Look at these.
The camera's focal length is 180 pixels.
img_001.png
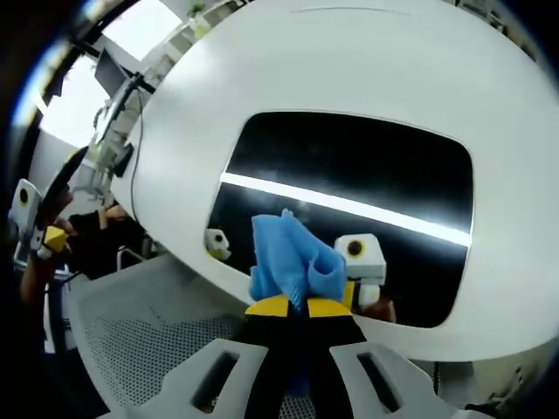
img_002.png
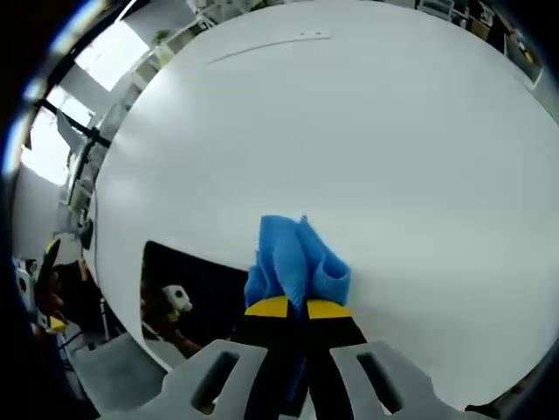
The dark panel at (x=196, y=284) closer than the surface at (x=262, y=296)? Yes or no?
No.
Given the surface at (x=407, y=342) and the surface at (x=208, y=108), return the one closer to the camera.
Looks like the surface at (x=407, y=342).
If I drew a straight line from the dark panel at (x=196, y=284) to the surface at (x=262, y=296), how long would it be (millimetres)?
It comes to 77 mm.
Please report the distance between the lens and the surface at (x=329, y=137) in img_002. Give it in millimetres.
That's 159 mm.
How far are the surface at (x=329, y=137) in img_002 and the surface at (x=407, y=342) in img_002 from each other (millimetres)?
Close to 195 mm.
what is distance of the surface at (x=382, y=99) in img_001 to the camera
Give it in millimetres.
Around 139 mm.
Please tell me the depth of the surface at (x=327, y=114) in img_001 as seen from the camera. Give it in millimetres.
The depth is 151 mm.
